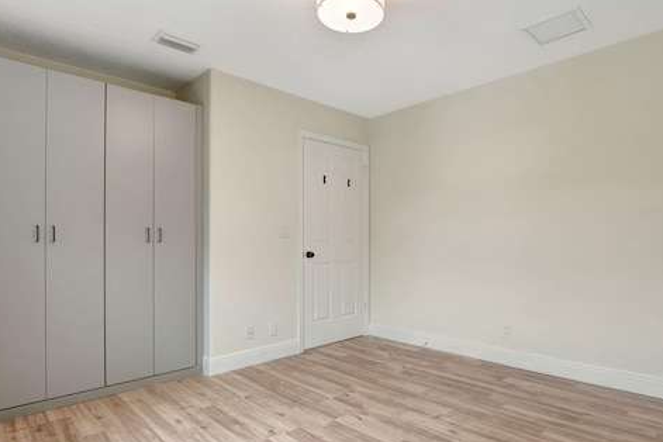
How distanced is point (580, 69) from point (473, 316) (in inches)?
89.9

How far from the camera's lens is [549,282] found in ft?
10.0

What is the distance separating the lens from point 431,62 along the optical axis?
317 centimetres

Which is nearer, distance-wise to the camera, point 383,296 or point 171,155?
point 171,155

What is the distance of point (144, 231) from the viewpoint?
3.18 meters

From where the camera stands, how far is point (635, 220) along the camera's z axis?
2615 mm

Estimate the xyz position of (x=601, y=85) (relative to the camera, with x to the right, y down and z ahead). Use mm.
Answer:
(2072, -1036, 2827)

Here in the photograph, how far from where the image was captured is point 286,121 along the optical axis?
13.0ft

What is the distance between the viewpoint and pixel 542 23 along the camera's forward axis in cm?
252

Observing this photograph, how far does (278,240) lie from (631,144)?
3.05 m

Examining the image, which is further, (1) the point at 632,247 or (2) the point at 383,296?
(2) the point at 383,296

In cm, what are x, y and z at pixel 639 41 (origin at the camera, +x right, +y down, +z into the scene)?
(222, -129, 265)

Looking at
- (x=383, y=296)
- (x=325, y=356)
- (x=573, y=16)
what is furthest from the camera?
(x=383, y=296)

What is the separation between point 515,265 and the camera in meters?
3.28

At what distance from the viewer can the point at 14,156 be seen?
2720 millimetres

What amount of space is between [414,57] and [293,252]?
211 cm

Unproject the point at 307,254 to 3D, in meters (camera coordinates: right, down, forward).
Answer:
(-0.23, 0.36, 4.07)

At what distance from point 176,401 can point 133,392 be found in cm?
46

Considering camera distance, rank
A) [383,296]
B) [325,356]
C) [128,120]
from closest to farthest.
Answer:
[128,120]
[325,356]
[383,296]

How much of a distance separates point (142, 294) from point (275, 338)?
1.24 metres

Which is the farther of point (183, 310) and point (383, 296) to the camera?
point (383, 296)

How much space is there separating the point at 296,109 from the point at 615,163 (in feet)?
9.45

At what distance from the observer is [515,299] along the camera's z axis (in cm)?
326
